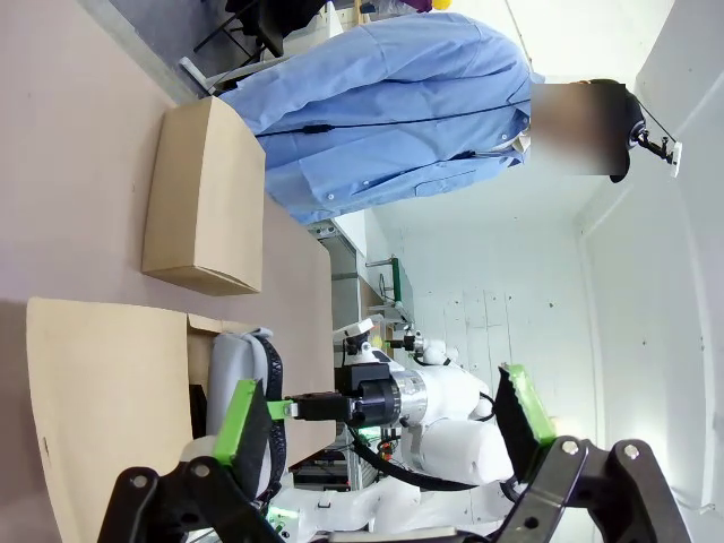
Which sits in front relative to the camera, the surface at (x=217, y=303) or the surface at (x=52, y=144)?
surface at (x=52, y=144)

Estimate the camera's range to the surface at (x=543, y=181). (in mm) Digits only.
3140

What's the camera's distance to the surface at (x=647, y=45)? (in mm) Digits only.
1817

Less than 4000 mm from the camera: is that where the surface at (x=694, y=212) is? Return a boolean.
True

